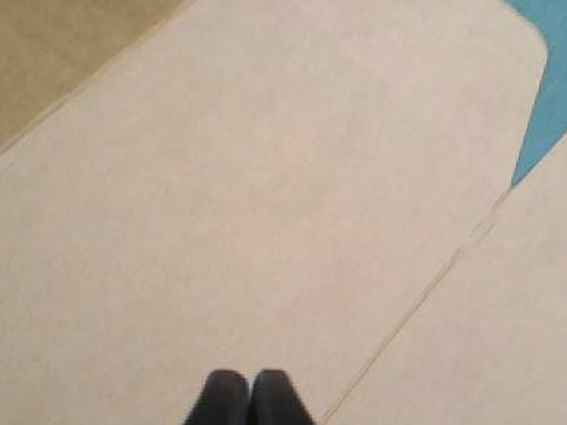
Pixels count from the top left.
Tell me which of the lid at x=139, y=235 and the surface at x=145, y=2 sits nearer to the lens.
The lid at x=139, y=235 is in front.
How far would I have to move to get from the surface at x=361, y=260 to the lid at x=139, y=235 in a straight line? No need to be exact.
approx 11 cm
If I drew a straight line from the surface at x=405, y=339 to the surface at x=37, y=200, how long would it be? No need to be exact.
About 18 cm.
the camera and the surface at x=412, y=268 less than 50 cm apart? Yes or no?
Yes
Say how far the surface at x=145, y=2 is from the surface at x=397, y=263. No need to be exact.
It comes to 19 cm.
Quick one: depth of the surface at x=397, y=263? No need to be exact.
The depth is 35 cm.
